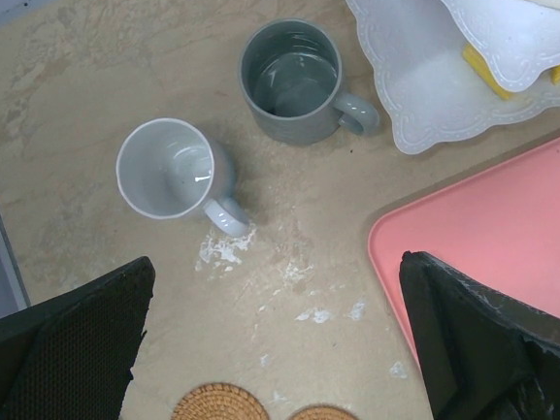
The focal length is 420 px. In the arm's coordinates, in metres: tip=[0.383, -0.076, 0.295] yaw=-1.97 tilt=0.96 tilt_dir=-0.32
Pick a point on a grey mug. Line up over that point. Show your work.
Grey mug: pixel (300, 100)
Where the gripper would land: (326, 249)
Offset right in the image: about -0.025 m
Offset up in the image: about 0.152 m
Image right, in the arm's axes = (cos(yaw), sin(yaw)) = (cos(-1.97), sin(-1.97)) = (-0.389, -0.921)
Image up, in the arm's axes = (-sin(yaw), cos(yaw)) = (0.921, -0.389)
Move = offset right * image right + offset up * image up = -0.025 * (-0.389, -0.921) + 0.152 * (0.921, -0.389) = (0.150, -0.036) m
New position = tip + move = (0.383, -0.076) + (0.150, -0.036) = (0.533, -0.112) m
Distance to move = sqrt(0.150^2 + (-0.036)^2) = 0.154 m
Lined up before moving (within 0.02 m)? 0.154 >= 0.02, so no
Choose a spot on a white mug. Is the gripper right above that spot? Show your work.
White mug: pixel (174, 167)
Where the gripper would land: (326, 249)
Offset right in the image: about -0.157 m
Offset up in the image: about 0.085 m
Image right, in the arm's axes = (cos(yaw), sin(yaw)) = (cos(-1.97), sin(-1.97)) = (-0.389, -0.921)
Image up, in the arm's axes = (-sin(yaw), cos(yaw)) = (0.921, -0.389)
Move = offset right * image right + offset up * image up = -0.157 * (-0.389, -0.921) + 0.085 * (0.921, -0.389) = (0.139, 0.112) m
New position = tip + move = (0.383, -0.076) + (0.139, 0.112) = (0.522, 0.036) m
Distance to move = sqrt(0.139^2 + 0.112^2) = 0.179 m
Lined up (within 0.02 m)? 0.179 >= 0.02, so no
